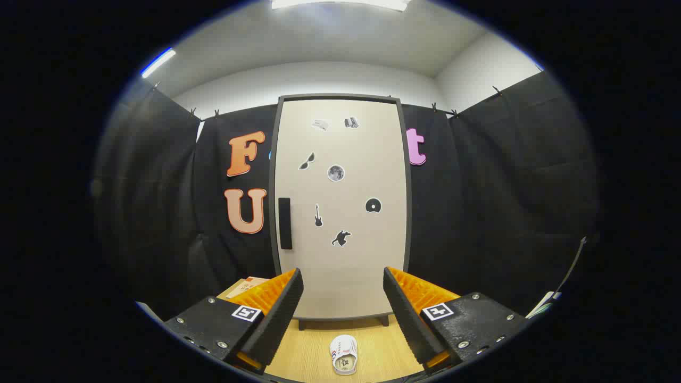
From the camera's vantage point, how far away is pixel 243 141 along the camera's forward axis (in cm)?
94.5

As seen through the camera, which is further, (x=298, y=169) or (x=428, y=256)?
(x=428, y=256)

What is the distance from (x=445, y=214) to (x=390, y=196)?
0.831m

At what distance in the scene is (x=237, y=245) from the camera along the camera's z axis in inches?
35.53

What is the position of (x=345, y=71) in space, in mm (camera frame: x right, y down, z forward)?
(3, -1433, 1276)

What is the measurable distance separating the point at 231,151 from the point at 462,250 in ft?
5.858

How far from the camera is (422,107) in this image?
1.117m

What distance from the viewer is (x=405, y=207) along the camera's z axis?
465 millimetres

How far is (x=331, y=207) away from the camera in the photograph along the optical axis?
44.1cm

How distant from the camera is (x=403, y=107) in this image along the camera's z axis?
109.4 centimetres

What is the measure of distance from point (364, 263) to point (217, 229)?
97.3 cm

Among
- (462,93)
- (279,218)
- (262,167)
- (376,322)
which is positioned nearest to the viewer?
(279,218)

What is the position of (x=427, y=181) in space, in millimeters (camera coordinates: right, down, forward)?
(553, -133, 1070)

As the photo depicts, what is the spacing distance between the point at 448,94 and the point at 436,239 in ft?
5.914

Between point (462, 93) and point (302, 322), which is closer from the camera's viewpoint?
point (302, 322)

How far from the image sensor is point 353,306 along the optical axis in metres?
0.433

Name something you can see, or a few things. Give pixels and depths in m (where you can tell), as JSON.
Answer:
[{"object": "handle", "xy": [285, 223], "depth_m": 0.404}, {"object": "white shoe", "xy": [343, 355]}, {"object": "cabinet door", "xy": [356, 255], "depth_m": 0.444}, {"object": "shoe cabinet", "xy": [340, 208], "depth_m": 0.444}]

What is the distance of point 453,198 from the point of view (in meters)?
1.063
